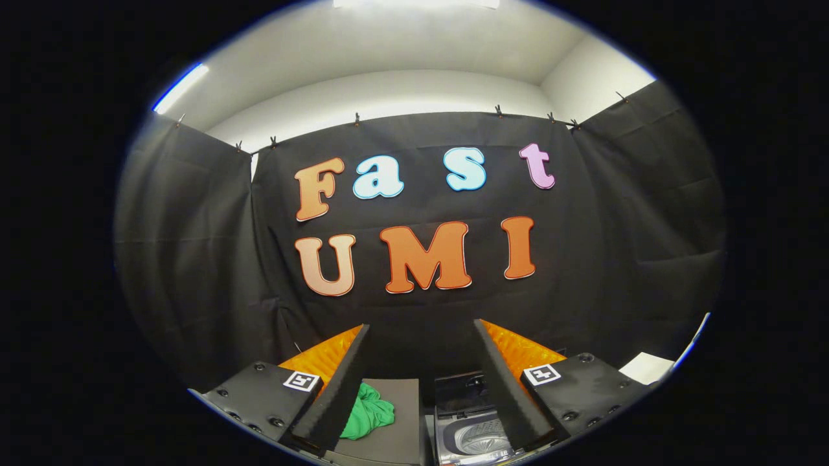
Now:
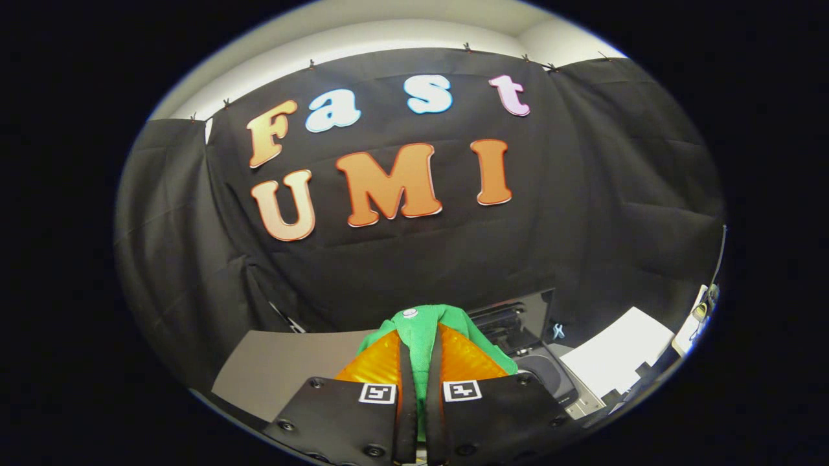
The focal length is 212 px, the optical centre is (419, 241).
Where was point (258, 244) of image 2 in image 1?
[292, 291]
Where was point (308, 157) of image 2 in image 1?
[353, 222]
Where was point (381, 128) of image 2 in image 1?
[421, 203]
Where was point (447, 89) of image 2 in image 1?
[481, 164]
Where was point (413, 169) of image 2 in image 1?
[449, 246]
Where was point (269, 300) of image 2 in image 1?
[295, 341]
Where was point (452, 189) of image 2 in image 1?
[482, 264]
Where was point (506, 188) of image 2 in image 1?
[530, 263]
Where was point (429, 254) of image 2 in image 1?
[456, 321]
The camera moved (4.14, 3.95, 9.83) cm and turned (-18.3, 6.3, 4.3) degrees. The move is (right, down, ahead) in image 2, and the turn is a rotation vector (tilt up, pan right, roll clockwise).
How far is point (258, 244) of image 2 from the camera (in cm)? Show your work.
In image 1: (292, 291)
Lens distortion: too large to triangulate
Depth by eye ≈ 84.6 cm
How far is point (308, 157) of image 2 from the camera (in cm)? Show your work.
In image 1: (353, 222)
Lens distortion: too large to triangulate
Depth by eye ≈ 71.9 cm
